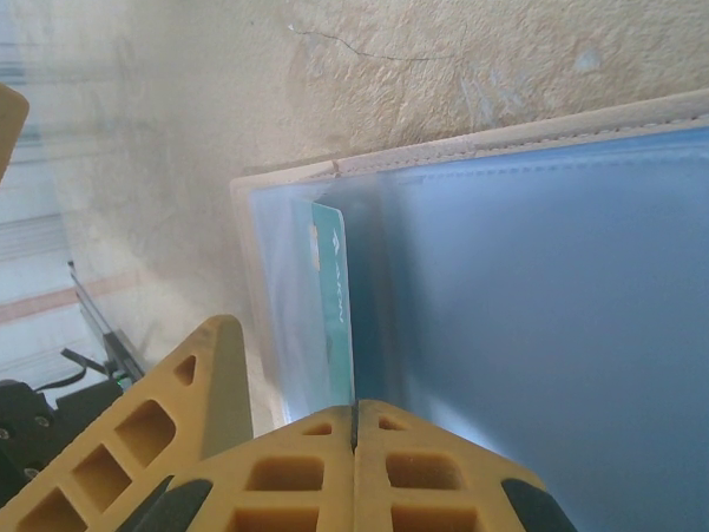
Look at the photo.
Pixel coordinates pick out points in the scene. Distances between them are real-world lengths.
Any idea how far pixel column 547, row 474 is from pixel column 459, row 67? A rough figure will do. around 8 centimeters
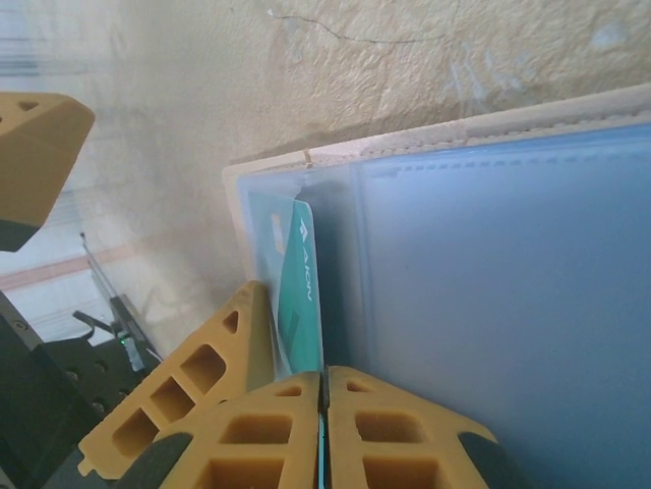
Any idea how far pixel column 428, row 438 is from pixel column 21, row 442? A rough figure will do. around 13 centimeters
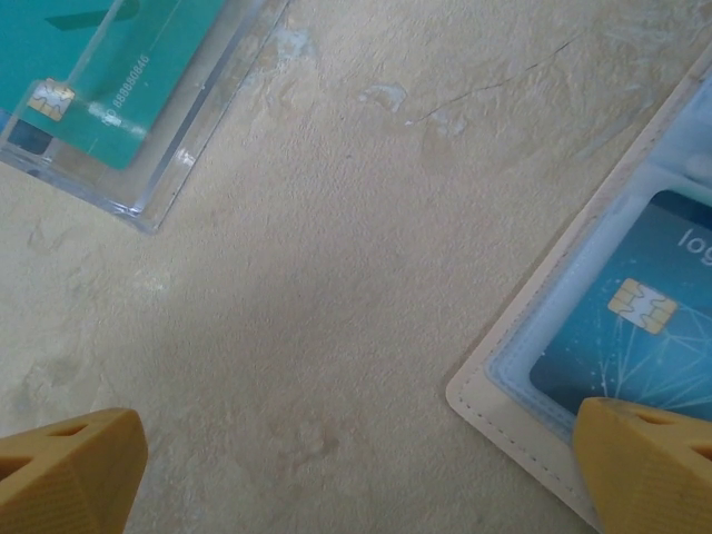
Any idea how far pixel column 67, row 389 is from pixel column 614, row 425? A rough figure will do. around 16 centimeters
